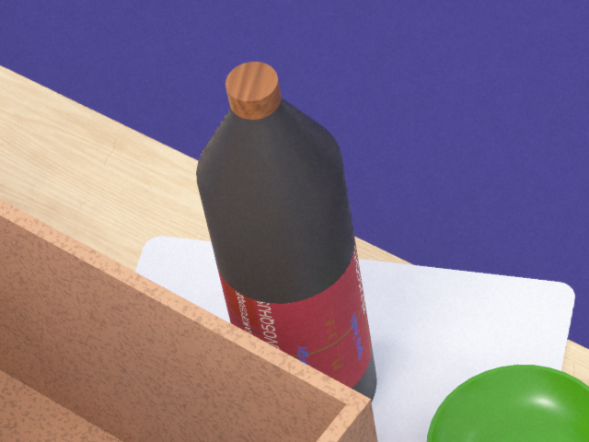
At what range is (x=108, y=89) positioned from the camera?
2609 millimetres

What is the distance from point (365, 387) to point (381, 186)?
0.991 meters

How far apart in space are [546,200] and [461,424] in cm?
97.5

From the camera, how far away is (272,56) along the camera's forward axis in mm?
2610

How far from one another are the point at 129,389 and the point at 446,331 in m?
0.235

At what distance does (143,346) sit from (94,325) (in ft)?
0.136

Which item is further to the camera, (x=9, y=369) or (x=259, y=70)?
(x=9, y=369)

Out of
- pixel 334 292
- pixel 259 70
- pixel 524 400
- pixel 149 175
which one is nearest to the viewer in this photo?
pixel 259 70

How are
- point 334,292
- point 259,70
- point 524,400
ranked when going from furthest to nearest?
point 524,400 → point 334,292 → point 259,70

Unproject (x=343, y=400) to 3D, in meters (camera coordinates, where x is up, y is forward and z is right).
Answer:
(-0.099, 1.257, 0.027)

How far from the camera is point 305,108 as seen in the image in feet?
8.387

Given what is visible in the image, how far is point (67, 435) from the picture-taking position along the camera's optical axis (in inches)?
60.07

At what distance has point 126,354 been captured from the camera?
140.3cm

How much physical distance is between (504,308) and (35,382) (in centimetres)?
32.5

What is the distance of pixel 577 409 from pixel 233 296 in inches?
9.80

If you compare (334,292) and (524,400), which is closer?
(334,292)

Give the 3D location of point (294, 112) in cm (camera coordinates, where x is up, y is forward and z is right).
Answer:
(6.3, 131.5, 0.0)

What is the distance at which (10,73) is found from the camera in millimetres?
1744

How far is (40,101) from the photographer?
172.2 cm

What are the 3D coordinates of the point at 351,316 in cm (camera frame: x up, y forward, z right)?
(-6.0, 142.7, 3.6)

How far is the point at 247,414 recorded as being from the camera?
1353mm

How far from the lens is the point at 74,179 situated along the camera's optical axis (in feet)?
5.482

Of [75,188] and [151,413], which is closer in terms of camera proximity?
[151,413]
